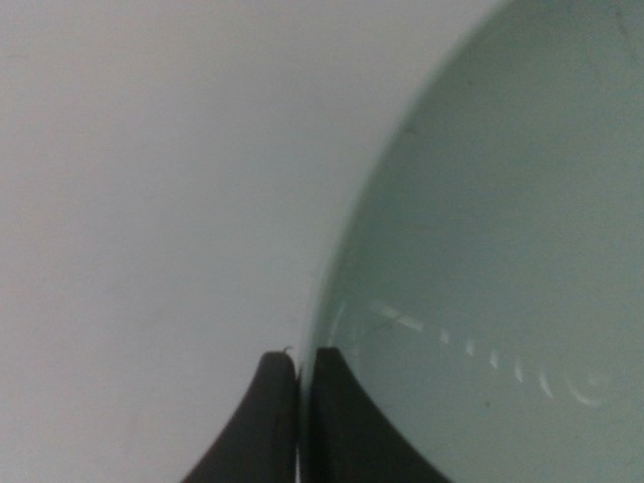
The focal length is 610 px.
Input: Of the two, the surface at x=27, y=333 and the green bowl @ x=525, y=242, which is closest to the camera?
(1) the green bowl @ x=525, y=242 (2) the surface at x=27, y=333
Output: 1
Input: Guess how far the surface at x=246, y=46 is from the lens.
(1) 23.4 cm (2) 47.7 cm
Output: 1
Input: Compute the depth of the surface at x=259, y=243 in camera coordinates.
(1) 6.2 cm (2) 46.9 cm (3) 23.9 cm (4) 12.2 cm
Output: 3
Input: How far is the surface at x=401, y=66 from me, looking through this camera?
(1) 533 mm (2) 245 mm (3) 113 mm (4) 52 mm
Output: 2
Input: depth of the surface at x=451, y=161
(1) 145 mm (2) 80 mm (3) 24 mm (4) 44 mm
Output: 1
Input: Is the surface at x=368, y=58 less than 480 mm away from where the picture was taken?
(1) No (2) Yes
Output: 2
